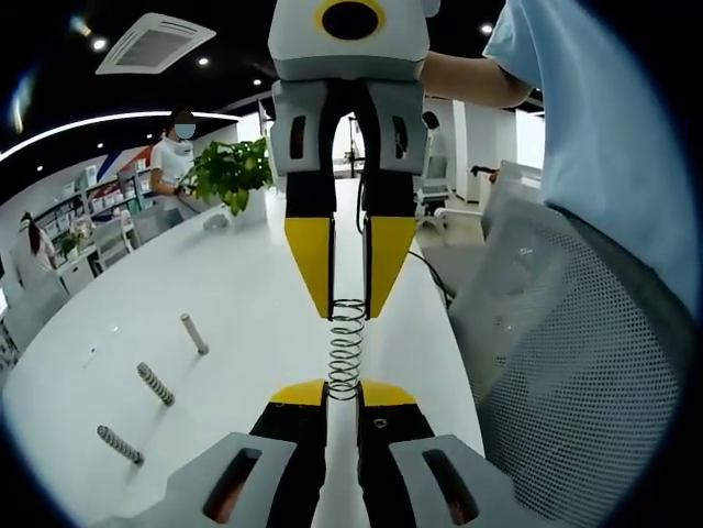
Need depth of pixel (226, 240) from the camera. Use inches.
25.3 in
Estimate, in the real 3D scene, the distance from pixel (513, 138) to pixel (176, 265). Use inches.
214.4 in
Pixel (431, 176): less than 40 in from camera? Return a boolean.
False
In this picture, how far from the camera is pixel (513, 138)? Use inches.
125.6 in
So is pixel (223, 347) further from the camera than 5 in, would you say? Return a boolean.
True
